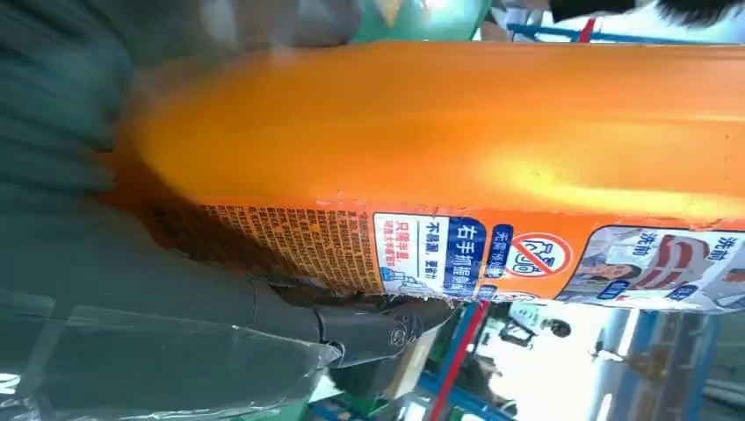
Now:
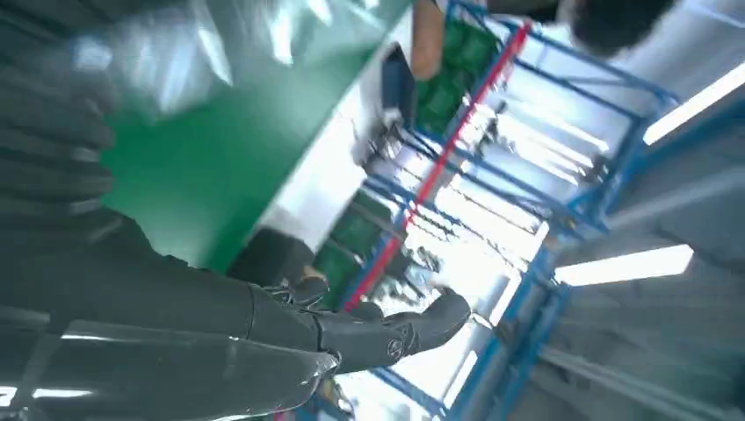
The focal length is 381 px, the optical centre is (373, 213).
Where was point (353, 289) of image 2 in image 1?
[460, 335]
